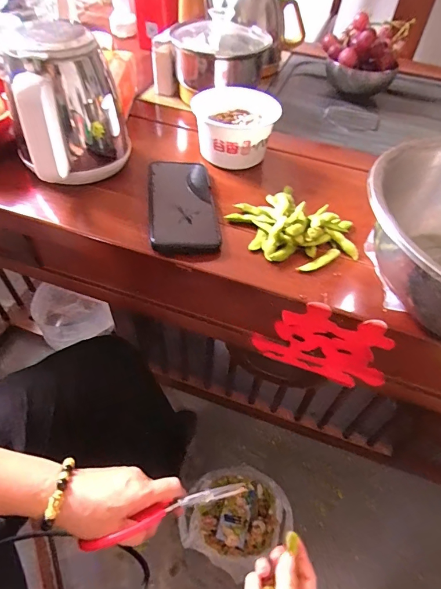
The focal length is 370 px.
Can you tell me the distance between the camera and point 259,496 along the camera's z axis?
748 mm

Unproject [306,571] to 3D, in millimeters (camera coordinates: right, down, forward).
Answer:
(83, 267, 355)

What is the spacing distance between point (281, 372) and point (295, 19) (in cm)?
72.7

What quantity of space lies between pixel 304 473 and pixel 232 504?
0.987 ft

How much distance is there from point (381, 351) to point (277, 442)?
0.689 m

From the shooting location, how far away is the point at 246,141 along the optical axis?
474mm

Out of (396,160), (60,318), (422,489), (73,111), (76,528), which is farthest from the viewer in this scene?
(60,318)

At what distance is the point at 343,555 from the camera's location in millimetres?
856

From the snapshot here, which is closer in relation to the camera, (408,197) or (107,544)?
(107,544)

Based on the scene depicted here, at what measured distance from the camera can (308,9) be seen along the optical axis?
1.407m

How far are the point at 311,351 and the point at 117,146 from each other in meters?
0.372

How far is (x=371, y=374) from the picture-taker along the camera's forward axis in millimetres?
447

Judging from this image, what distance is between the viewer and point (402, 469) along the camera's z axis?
0.954 meters

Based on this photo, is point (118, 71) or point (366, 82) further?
point (366, 82)

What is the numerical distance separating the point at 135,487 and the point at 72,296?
88.6 centimetres

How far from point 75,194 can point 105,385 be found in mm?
659

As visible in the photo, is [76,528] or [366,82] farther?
[366,82]

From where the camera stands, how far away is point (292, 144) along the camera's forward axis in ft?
1.852

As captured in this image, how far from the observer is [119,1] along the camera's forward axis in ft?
2.824

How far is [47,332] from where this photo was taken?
39.42 inches

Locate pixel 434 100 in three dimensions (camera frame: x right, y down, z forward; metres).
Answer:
(0.428, -0.386, 0.735)

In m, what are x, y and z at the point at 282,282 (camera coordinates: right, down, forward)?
(0.066, -0.012, 0.387)

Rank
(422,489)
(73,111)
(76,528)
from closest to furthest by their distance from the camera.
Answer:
(76,528), (73,111), (422,489)
